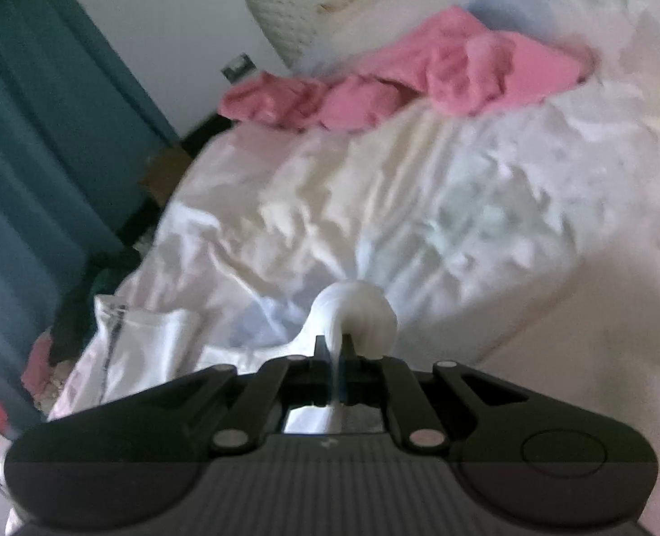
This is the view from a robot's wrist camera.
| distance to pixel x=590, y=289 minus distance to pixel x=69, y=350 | -79 cm. |
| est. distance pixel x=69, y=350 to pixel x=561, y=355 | 138 cm. |
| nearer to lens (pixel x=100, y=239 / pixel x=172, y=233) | Pixel x=172, y=233. |
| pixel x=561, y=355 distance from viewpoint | 15 cm. |
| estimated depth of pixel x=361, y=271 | 30 cm. |
